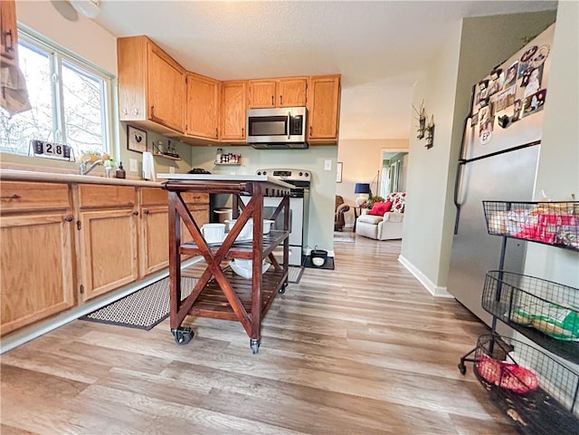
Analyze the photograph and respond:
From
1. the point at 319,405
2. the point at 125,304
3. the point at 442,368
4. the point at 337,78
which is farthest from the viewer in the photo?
the point at 337,78

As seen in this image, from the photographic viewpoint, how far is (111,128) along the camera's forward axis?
2477 millimetres

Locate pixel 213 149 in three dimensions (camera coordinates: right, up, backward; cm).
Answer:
(-113, 100, -366)

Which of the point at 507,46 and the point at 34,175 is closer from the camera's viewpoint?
the point at 34,175

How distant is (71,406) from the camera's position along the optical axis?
0.96 meters

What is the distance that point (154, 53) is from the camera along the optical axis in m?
2.50

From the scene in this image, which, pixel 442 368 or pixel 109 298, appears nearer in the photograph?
pixel 442 368

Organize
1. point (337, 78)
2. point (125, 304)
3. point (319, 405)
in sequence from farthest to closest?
point (337, 78), point (125, 304), point (319, 405)

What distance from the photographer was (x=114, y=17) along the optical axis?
2123 mm

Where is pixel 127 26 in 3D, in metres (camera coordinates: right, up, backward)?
(-1.48, 1.73, -2.24)

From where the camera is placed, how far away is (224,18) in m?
2.09

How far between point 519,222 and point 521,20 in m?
2.05

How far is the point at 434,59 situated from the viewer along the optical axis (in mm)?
2607

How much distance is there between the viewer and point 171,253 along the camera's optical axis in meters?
1.35

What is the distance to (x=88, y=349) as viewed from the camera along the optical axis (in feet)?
4.28

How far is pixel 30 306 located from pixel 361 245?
4.19 meters

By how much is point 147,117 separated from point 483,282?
10.4 feet

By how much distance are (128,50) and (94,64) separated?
36cm

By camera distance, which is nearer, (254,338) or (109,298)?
(254,338)

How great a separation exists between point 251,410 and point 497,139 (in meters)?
2.01

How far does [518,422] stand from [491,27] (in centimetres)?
269

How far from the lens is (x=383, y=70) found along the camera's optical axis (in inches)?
116

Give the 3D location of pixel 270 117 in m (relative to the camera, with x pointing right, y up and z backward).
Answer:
(-0.24, 1.23, -3.04)
